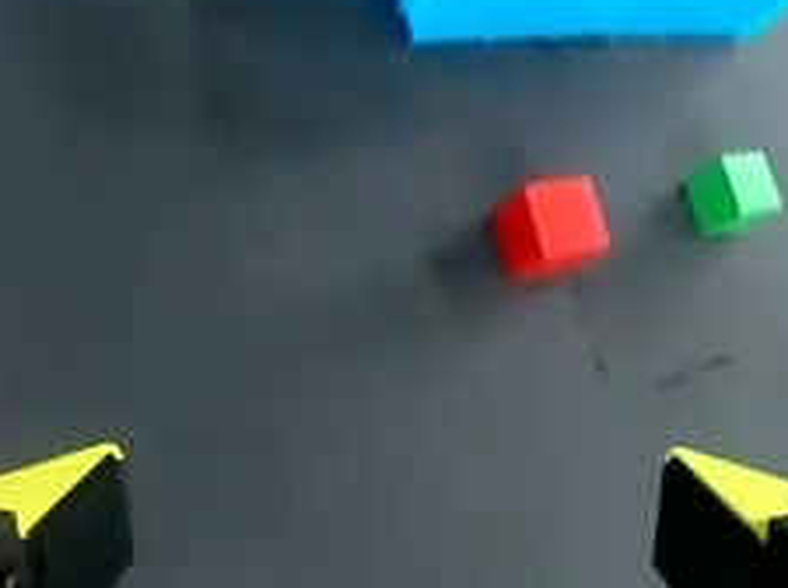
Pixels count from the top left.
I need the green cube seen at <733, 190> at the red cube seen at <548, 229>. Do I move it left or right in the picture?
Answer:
Left.
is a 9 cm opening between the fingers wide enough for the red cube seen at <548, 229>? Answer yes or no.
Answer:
Yes.
